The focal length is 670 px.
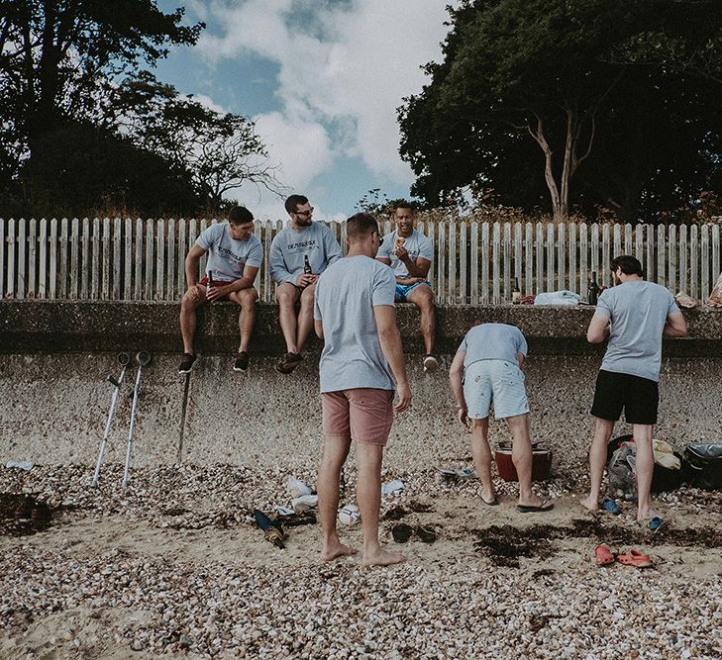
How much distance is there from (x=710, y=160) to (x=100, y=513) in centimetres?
2171

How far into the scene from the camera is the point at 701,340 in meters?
5.71

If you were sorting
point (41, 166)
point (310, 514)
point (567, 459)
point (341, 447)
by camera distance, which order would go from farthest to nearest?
point (41, 166) → point (567, 459) → point (310, 514) → point (341, 447)

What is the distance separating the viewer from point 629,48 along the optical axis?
54.0ft

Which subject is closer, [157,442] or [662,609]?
[662,609]

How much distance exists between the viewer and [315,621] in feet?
9.67

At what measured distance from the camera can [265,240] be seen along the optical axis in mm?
9508

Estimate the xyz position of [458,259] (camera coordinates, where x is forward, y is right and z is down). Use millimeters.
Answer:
(9695, 1408, -1020)

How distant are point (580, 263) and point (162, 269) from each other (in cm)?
595

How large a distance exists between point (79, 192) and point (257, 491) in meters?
12.1

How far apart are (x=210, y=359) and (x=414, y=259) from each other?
2065mm

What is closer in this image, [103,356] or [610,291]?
[610,291]

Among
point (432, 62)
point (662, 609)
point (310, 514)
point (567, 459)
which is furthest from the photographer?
point (432, 62)

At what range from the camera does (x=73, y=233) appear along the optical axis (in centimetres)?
969

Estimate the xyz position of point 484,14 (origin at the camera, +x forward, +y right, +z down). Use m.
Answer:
(19.27, 3.57, -9.11)

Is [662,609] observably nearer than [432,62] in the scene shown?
Yes

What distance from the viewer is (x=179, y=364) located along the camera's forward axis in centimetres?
587

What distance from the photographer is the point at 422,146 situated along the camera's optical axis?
22203 mm

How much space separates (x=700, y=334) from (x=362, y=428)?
3538mm

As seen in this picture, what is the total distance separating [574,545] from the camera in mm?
4016

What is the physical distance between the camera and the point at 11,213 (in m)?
13.1

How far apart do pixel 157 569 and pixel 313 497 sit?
5.10 feet

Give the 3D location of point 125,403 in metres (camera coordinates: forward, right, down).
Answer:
(5.84, -2.06, 0.64)
